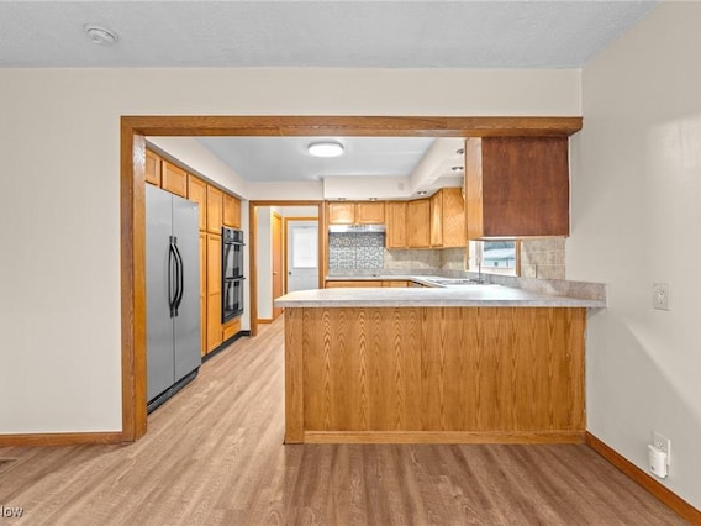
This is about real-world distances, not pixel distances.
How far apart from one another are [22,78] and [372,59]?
2134 millimetres

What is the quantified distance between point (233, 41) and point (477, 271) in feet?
11.3

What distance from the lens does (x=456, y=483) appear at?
6.80ft

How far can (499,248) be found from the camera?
13.3 ft

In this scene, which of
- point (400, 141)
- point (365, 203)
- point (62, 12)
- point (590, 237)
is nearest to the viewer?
point (62, 12)

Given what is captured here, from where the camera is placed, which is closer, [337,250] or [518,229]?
[518,229]

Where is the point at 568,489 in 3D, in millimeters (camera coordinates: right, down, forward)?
(1057, 1098, 2018)

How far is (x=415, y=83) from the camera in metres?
2.56

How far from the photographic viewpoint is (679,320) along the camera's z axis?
6.02 ft

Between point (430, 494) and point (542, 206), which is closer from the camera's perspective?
point (430, 494)

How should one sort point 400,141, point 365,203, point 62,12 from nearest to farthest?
point 62,12 < point 400,141 < point 365,203

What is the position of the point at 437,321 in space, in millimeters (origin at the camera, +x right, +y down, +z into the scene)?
(540, 363, 2578)

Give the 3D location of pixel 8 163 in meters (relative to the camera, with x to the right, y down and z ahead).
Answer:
(-2.09, -0.61, 2.53)

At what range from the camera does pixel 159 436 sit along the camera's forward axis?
8.72 feet

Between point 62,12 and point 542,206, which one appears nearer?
point 62,12

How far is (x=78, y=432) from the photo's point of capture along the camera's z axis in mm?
2539

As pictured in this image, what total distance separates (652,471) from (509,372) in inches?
31.9

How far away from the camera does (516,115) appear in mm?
2563

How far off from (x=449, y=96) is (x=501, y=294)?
4.27 feet

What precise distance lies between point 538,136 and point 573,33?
2.05 feet

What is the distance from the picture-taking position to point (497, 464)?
7.44 ft

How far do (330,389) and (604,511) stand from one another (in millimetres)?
1482

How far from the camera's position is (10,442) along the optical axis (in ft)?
8.25
